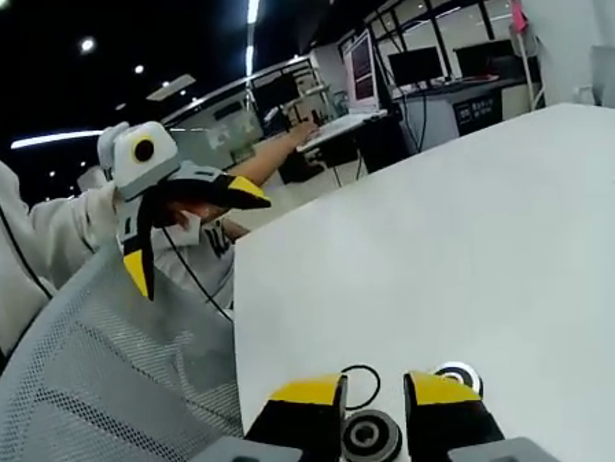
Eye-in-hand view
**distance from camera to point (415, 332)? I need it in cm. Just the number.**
22.9

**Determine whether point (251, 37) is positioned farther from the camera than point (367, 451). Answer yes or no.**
yes

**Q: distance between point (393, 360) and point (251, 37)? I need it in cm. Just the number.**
482.6

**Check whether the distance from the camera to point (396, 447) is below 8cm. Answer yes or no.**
no

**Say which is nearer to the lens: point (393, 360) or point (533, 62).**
point (393, 360)

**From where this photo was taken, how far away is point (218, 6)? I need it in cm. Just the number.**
267.7

